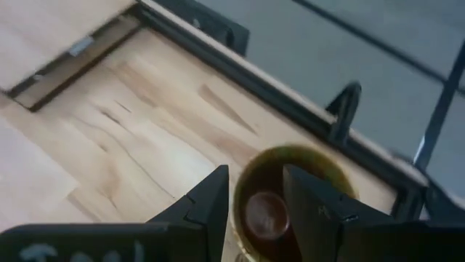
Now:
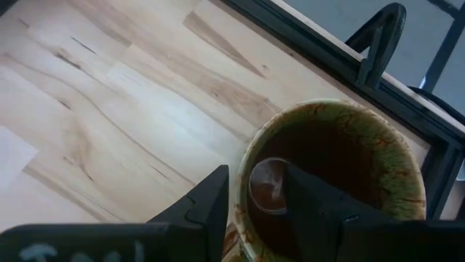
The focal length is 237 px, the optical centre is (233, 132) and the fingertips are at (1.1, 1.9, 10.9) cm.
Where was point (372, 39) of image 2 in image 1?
[340, 109]
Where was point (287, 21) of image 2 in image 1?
[273, 93]
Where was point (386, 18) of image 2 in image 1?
[348, 94]
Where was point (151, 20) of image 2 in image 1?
[173, 89]
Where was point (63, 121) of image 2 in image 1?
[100, 162]
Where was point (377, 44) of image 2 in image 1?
[343, 112]
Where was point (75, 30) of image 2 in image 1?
[119, 95]
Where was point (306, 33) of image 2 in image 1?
[289, 102]
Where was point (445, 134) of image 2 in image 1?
[406, 183]
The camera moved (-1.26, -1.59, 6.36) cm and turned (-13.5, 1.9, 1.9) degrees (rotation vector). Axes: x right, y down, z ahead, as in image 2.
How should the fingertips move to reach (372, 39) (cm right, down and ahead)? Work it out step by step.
Same point in image 1: (340, 109)
Lens distortion: small
Corrected for the turn = (340, 109) rotated by (13.5, -1.9, -1.9) degrees = (334, 47)
Disparity in x = 334 - 372 = -38 px
Pixels from centre = 334 - 233 = 101 px
Depth = (focal length * move right - pixels from centre * move ahead) / disparity = (237 * (-1.26) - 101 * 6.36) / (-38) = (-298.62 - 642.36) / (-38) = -940.98 / (-38) = 24.8 cm
Right of the camera: about 14.8 cm
Down from the camera: about -9.8 cm
From the fingertips = (right, down, depth) - fingertips = (14.8, -9.8, 24.8) - (1.1, 1.9, 10.9) = (13.7, -11.7, 13.9) cm
Between the fingers? no
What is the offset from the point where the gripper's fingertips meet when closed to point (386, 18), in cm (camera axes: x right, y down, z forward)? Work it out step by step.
Same point in image 1: (348, 94)
Lens distortion: small
Corrected for the turn = (348, 94) rotated by (13.5, -1.9, -1.9) degrees = (344, 30)
Disparity in x = 344 - 386 = -42 px
Pixels from centre = 344 - 233 = 111 px
Depth = (focal length * move right - pixels from centre * move ahead) / disparity = (237 * (-1.26) - 111 * 6.36) / (-42) = (-298.62 - 705.96) / (-42) = -1004.58 / (-42) = 23.9 cm
Right of the camera: about 15.7 cm
Down from the camera: about -11.6 cm
From the fingertips = (right, down, depth) - fingertips = (15.7, -11.6, 23.9) - (1.1, 1.9, 10.9) = (14.6, -13.5, 13.0) cm
Between the fingers? no
